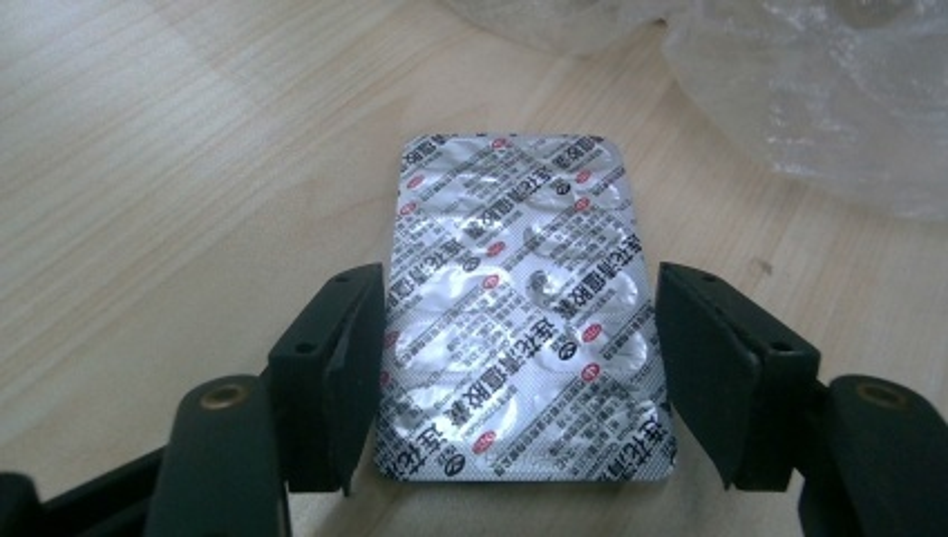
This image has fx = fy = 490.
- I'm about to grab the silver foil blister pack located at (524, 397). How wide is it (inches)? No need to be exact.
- about 2 in
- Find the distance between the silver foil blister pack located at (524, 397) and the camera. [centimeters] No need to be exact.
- about 9 cm
